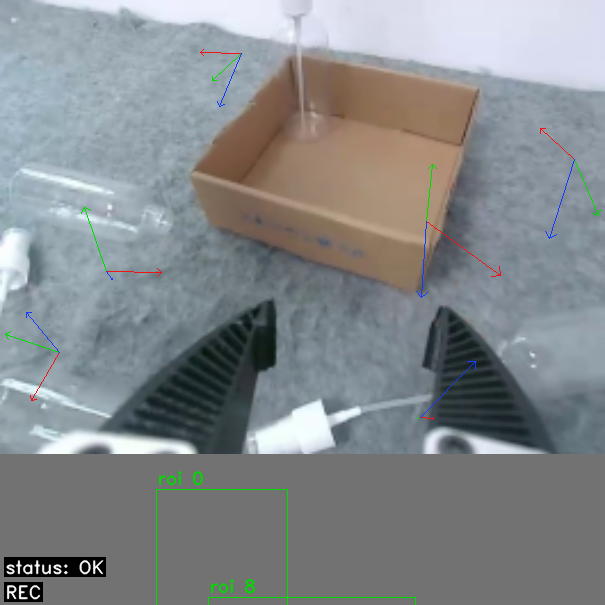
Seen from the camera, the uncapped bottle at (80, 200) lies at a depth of 378 mm.
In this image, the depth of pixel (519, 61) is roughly 472 mm.
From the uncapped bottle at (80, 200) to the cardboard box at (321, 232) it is 224 mm.
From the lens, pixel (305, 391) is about 280 mm away.
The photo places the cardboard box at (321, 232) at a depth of 308 mm.
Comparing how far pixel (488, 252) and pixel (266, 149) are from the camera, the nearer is pixel (488, 252).
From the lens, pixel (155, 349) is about 299 mm away.
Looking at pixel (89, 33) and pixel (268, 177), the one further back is pixel (89, 33).
